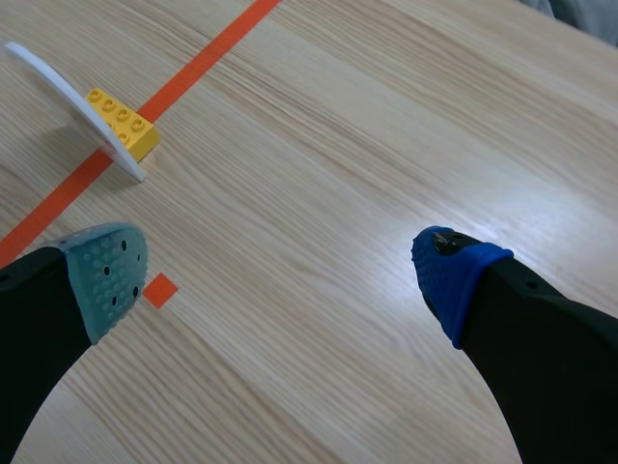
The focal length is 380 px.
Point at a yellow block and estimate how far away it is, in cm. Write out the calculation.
Position in the image: (136, 132)
Opposite edges: (99, 89), (150, 150)
Apparent span = √((150 − 99)² + (150 − 89)²) = 80 px
Actual span ≈ 6.8 cm
Distance = focal length × actual span / apparent span = 380 × 6.8 / 80 = 32.3 cm
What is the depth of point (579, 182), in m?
0.286
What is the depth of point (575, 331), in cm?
6.4
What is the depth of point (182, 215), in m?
0.292
